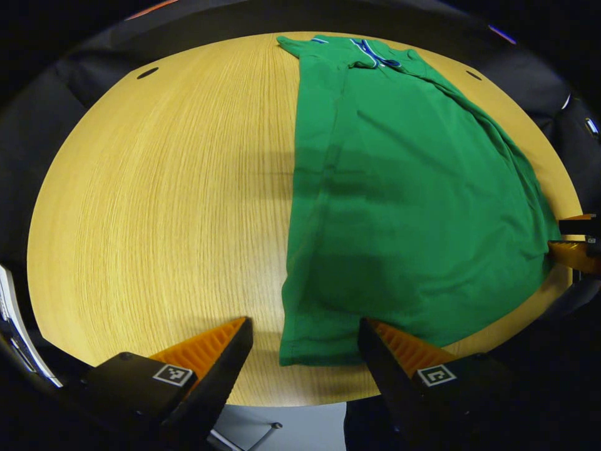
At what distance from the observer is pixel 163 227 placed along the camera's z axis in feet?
0.462

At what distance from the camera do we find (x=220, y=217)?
141mm

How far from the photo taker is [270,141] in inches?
6.12

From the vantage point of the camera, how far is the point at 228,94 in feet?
0.570

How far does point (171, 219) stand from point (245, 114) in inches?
5.12

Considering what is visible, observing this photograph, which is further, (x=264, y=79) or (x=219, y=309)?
(x=264, y=79)

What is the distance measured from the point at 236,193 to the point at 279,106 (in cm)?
11.0

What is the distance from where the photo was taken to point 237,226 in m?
0.140

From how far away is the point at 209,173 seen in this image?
15.0cm

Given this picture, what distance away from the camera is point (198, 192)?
146 mm

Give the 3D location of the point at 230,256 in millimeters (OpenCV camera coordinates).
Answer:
(-50, 25, 135)

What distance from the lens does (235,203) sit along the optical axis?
0.144m

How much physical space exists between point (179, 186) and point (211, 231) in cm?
5.9

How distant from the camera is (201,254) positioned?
0.445ft

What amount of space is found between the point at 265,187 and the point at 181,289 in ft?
0.367

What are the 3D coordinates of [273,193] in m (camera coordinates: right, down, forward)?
(-0.020, -0.027, 0.145)

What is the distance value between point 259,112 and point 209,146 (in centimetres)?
6.1

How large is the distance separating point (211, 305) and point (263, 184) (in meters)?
0.110

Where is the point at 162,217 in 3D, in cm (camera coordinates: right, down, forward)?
(-11.9, -0.8, 14.2)
